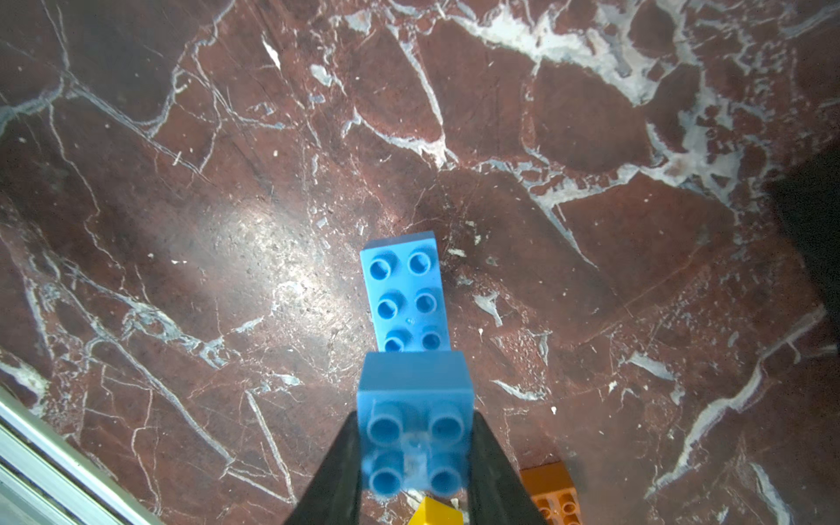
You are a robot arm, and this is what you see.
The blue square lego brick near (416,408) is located 2.0 centimetres from the end effector's fingertips.
